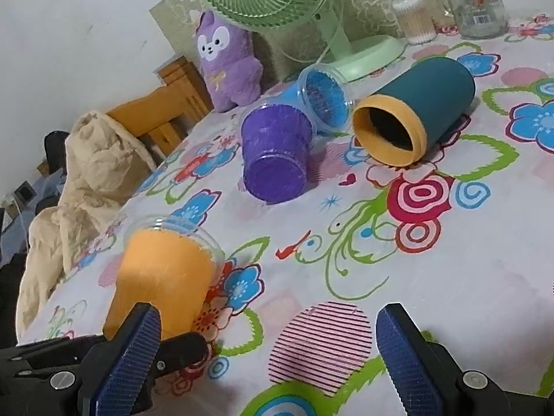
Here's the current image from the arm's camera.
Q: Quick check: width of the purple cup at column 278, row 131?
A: 5.8 cm.
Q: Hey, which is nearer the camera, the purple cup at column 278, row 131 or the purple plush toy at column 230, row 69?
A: The purple cup.
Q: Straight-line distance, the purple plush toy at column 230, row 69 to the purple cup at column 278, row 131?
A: 39.7 cm.
